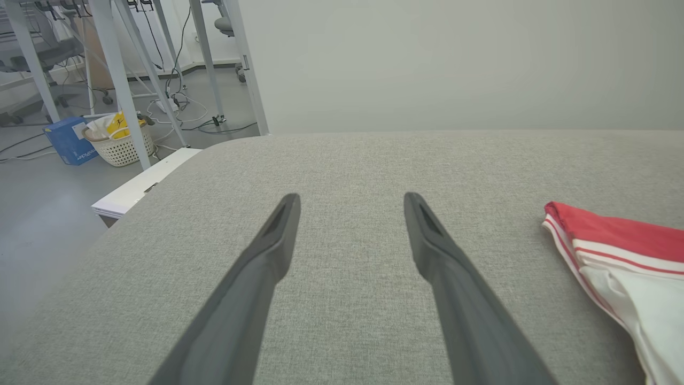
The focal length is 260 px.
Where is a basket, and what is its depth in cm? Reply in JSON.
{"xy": [115, 150], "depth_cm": 120.0}
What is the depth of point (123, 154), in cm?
122.0
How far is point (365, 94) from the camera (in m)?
0.660
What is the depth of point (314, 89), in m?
0.672
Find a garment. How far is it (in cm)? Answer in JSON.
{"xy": [623, 253], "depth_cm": 19.1}
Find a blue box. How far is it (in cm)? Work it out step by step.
Position in the image: (72, 146)
Edges: (62, 119), (79, 164)
Size in the image = sqrt((79 - 62)^2 + (164 - 119)^2) = 48 px
Real size: about 22.9 cm
Depth = focal length * real size / size in the image = 260 * 22.9 / 48 = 124.0 cm
